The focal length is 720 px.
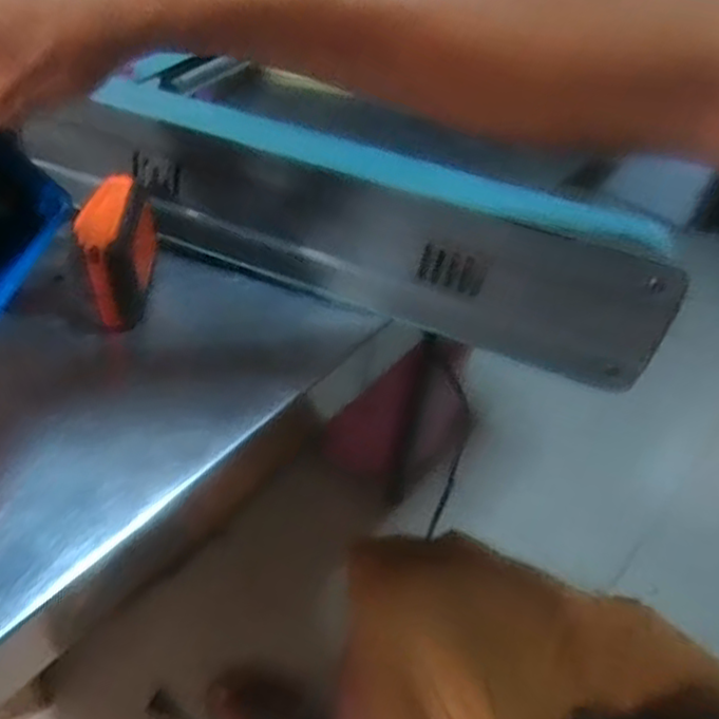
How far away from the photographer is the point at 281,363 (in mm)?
440

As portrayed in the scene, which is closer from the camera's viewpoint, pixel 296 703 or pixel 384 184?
pixel 384 184

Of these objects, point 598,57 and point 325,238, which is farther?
point 325,238

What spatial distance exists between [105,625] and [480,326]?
2.656 feet

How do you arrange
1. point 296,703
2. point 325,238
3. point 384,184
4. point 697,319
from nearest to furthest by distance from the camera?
point 384,184, point 325,238, point 296,703, point 697,319

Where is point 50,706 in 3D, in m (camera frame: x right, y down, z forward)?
(-0.406, 0.452, 0.945)

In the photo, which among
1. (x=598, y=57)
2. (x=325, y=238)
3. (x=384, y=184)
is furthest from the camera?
(x=325, y=238)

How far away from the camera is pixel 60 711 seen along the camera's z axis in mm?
949

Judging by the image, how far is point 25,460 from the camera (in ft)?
1.234

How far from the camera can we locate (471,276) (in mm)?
434

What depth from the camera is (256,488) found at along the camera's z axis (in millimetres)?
1179

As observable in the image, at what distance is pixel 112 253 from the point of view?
0.400m

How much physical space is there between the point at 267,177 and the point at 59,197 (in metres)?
0.163

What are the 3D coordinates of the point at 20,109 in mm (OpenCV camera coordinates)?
(-125, -93, 243)

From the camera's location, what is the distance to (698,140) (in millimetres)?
284

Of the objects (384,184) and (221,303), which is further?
(221,303)

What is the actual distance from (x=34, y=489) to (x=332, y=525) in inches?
35.78

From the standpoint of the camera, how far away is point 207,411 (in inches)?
16.19

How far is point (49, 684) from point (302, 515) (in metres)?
0.435

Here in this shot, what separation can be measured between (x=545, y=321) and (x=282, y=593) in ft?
2.584

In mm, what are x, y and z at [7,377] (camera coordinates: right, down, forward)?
(-206, 11, 398)

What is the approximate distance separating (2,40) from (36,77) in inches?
0.67

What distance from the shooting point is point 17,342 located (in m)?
0.411
